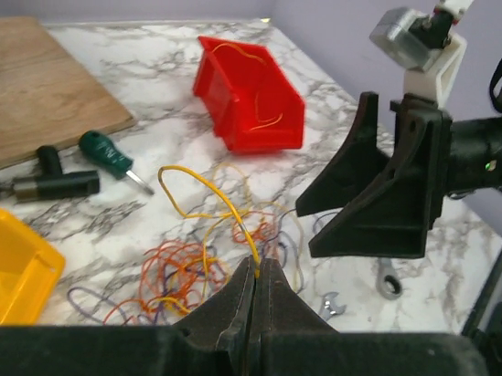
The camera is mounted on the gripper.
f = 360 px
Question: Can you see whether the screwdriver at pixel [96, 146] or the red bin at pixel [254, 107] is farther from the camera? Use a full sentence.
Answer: Of the screwdriver at pixel [96, 146] and the red bin at pixel [254, 107], the one sitting further away is the red bin.

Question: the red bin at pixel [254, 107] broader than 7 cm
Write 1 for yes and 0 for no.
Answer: 1

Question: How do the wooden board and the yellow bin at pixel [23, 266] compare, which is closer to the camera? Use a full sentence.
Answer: Of the wooden board and the yellow bin at pixel [23, 266], nearest the camera position is the yellow bin.

